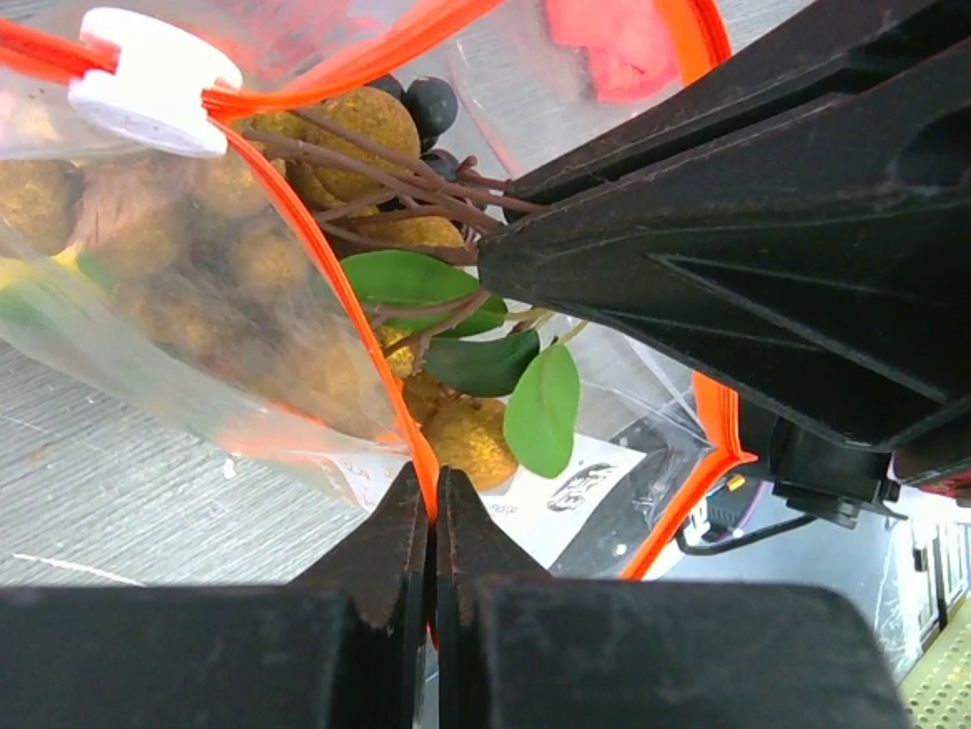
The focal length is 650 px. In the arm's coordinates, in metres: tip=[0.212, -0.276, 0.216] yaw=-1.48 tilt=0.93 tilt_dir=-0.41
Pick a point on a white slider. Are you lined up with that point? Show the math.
White slider: at (148, 104)
Where the gripper would land if lowered straight down: (369, 454)
Error right in the picture ≈ -0.061 m
Error up in the picture ≈ 0.066 m
Picture right, in the arm's axes = (cos(yaw), sin(yaw)) = (cos(-1.48), sin(-1.48)) = (0.091, -0.996)
Picture up, in the arm's axes = (-sin(yaw), cos(yaw)) = (0.996, 0.091)
Move = error right * picture right + error up * picture up = -0.061 * (0.091, -0.996) + 0.066 * (0.996, 0.091) = (0.060, 0.067) m
Target = tip + move = (0.212, -0.276) + (0.060, 0.067) = (0.272, -0.209) m
Length of the move = sqrt(0.060^2 + 0.067^2) = 0.090 m
Lined up (within 0.02 m)? 0.090 >= 0.02, so no
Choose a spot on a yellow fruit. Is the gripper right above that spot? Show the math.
Yellow fruit: at (466, 440)
Where the gripper would land if lowered straight down: (369, 454)
Error right in the picture ≈ 0.020 m
Error up in the picture ≈ 0.005 m
Picture right, in the arm's axes = (cos(yaw), sin(yaw)) = (cos(-1.48), sin(-1.48)) = (0.091, -0.996)
Picture up, in the arm's axes = (-sin(yaw), cos(yaw)) = (0.996, 0.091)
Move = error right * picture right + error up * picture up = 0.020 * (0.091, -0.996) + 0.005 * (0.996, 0.091) = (0.007, -0.019) m
Target = tip + move = (0.212, -0.276) + (0.007, -0.019) = (0.219, -0.295) m
Length of the move = sqrt(0.007^2 + (-0.019)^2) = 0.02025 m
Lined up (within 0.02 m)? 0.02025 >= 0.02, so no
